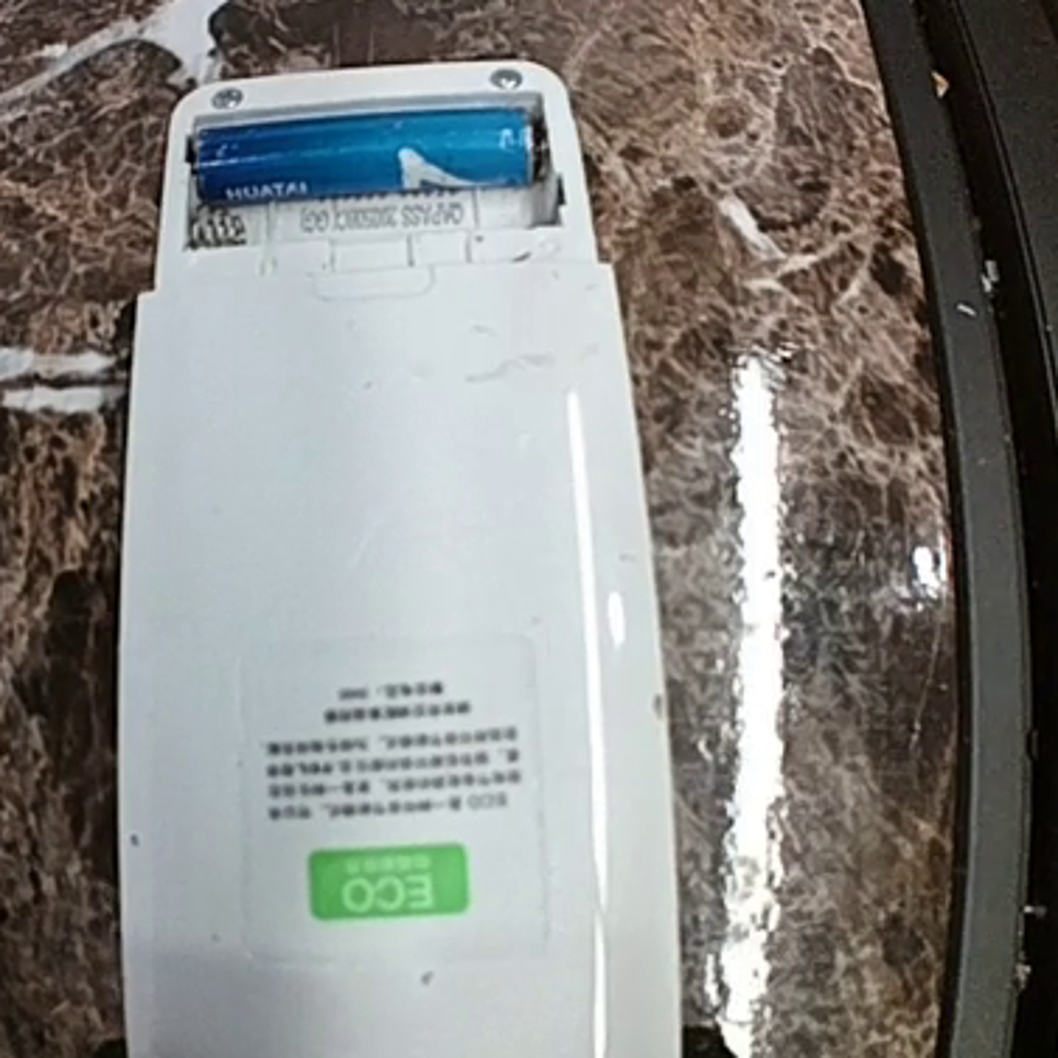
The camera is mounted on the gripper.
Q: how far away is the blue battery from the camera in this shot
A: 11.0 cm
